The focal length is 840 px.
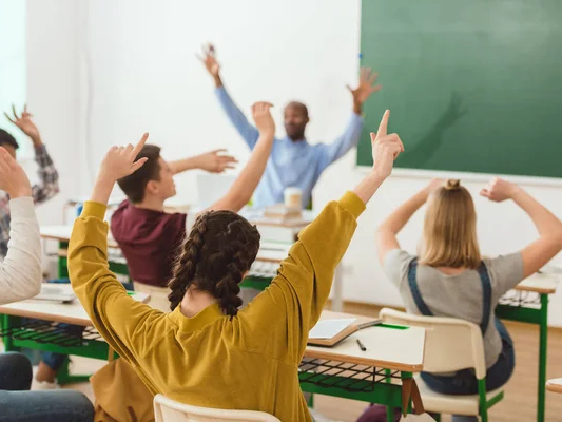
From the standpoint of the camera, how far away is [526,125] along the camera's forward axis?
17.3 ft

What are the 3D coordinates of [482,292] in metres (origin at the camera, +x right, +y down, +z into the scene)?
(0.70, 0.28, 2.90)

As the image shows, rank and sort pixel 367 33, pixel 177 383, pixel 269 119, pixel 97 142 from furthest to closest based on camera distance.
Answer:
pixel 97 142
pixel 367 33
pixel 269 119
pixel 177 383

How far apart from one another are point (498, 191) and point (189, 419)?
1661mm

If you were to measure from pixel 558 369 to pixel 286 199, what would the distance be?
1.81 metres

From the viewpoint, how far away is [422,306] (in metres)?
3.00

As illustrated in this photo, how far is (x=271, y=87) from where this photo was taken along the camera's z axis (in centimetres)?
613

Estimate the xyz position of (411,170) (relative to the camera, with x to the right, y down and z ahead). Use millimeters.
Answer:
(883, -274, 5662)

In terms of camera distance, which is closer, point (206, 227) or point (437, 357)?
point (206, 227)

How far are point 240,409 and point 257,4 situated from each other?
478 cm

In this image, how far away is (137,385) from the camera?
245 centimetres

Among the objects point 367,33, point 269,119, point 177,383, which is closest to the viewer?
point 177,383

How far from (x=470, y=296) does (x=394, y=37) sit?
308cm

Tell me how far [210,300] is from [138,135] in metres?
5.11

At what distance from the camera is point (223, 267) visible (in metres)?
1.73

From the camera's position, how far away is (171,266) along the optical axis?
2930mm

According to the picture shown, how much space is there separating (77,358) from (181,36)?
9.39 feet

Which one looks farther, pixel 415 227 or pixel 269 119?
pixel 415 227

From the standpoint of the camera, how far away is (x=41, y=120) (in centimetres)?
653

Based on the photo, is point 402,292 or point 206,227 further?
point 402,292

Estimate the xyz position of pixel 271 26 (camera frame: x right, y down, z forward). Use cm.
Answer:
(-7, -133, 606)

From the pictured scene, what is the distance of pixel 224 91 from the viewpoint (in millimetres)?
5421

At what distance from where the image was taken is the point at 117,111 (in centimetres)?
679
